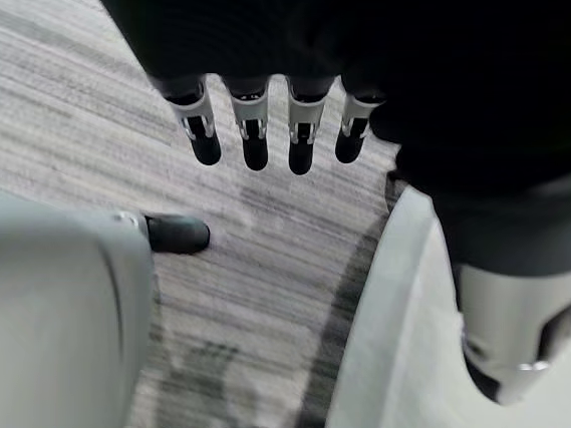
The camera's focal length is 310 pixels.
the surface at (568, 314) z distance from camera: 5.4 cm
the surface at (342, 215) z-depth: 61.3 cm
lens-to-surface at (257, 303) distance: 55.6 cm
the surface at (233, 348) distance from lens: 53.4 cm
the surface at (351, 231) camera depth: 61.1 cm
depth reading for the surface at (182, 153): 58.3 cm
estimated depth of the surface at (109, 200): 54.7 cm
